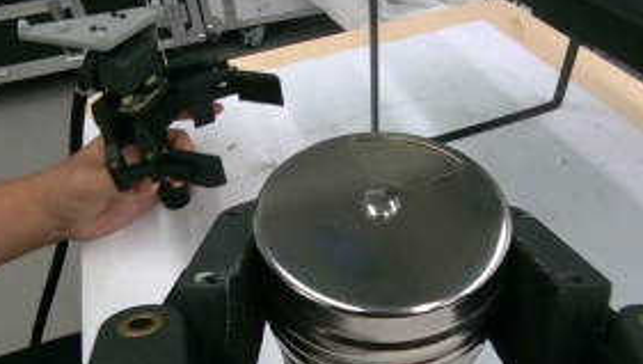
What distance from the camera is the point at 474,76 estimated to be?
557mm

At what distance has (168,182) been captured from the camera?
417 millimetres

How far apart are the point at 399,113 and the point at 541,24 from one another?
0.311m

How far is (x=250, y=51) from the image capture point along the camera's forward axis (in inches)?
80.63

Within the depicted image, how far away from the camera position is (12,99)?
1.976m

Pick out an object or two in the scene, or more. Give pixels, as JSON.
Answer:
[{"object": "metal canister", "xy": [378, 314]}]

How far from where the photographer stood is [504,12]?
2.324 ft

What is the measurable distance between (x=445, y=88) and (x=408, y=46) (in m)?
0.103

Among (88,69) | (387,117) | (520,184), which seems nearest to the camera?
(88,69)

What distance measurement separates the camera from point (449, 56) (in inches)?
23.44

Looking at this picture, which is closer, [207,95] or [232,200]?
[207,95]

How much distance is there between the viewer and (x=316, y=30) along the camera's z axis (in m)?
2.112

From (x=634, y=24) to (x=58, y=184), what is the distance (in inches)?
14.25

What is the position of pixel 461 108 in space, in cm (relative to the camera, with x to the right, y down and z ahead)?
(14.3, -7.4, 51.2)

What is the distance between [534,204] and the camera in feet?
1.324

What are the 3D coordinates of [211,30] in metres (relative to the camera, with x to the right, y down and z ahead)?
(-0.422, -0.580, 1.953)

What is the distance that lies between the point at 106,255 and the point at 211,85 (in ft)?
0.528

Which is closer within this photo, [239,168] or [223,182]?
[223,182]
